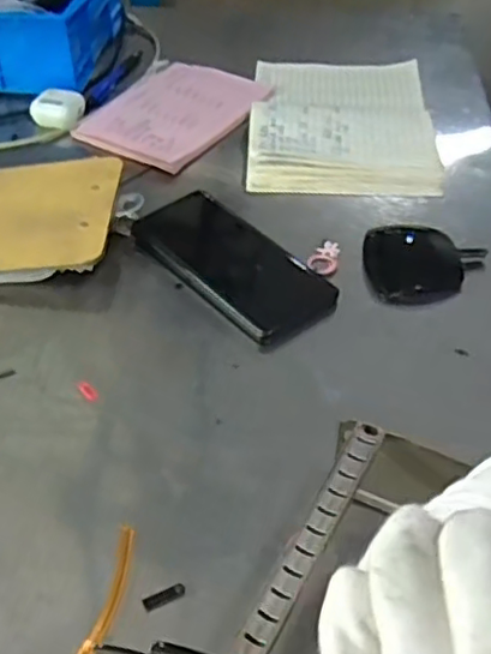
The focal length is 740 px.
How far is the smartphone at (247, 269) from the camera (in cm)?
58.0
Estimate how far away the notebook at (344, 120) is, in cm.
71.8
